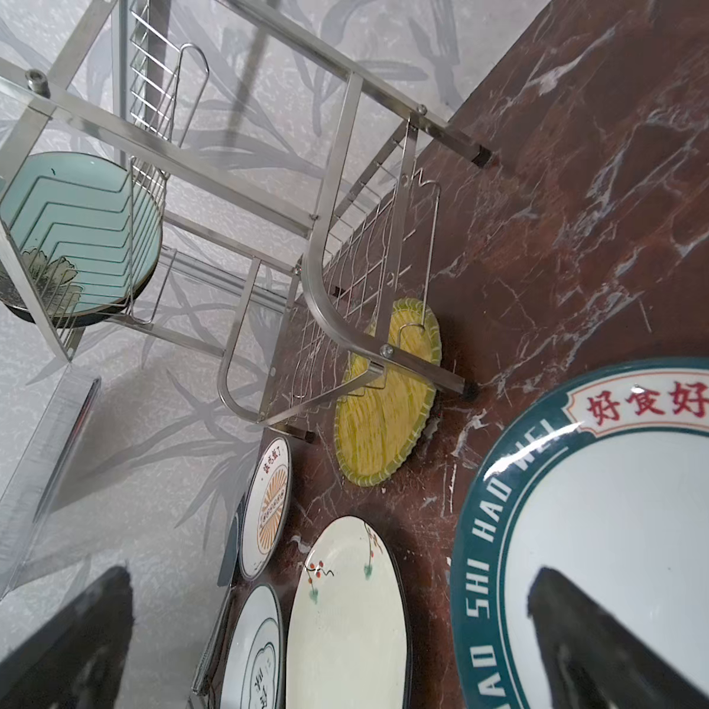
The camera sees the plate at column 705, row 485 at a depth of sixteen centimetres.
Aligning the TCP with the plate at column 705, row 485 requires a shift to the right.
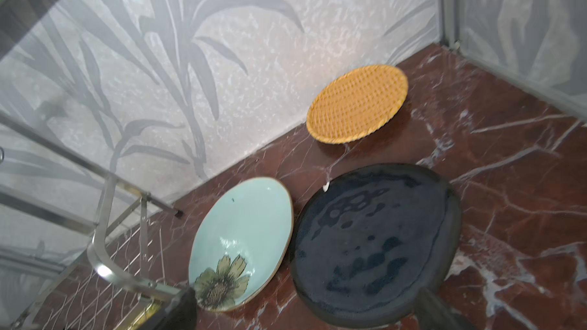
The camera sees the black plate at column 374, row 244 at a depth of twenty-five centimetres.
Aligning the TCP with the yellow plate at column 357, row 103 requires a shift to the right.
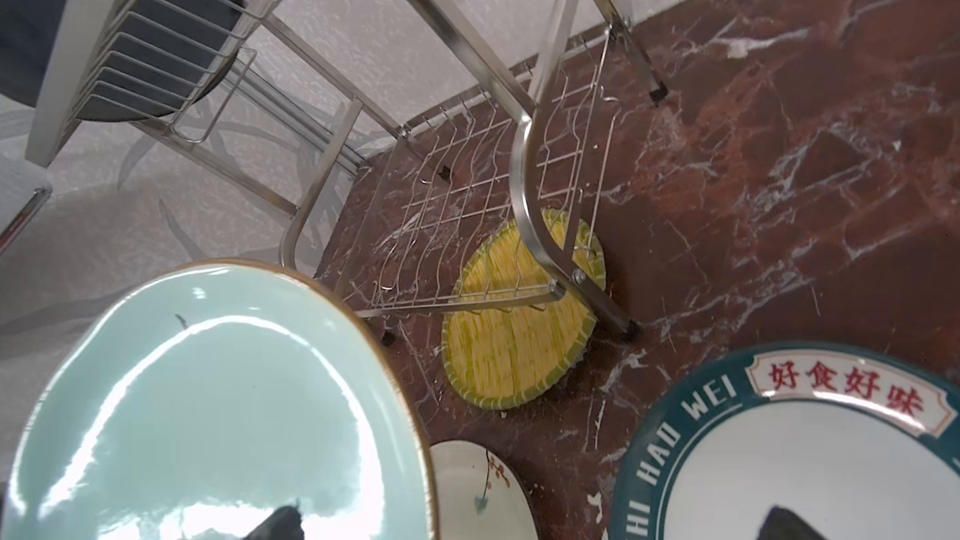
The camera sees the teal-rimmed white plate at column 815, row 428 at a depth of twenty-four centimetres.
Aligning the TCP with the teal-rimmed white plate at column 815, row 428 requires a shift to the right.
